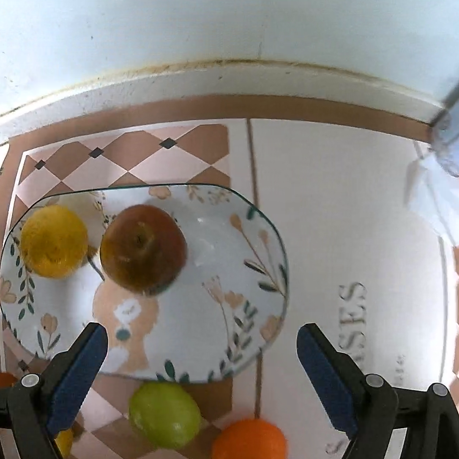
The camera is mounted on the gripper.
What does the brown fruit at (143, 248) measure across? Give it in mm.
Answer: Approx. 61 mm.
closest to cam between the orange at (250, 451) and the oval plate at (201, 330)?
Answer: The orange.
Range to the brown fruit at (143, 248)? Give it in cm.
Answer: Approx. 17.0 cm.
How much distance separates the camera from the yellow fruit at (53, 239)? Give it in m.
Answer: Approx. 0.178 m.
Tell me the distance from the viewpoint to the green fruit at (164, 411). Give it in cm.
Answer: Approx. 16.3 cm.
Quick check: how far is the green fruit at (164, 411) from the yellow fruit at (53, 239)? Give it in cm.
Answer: Approx. 15.2 cm.
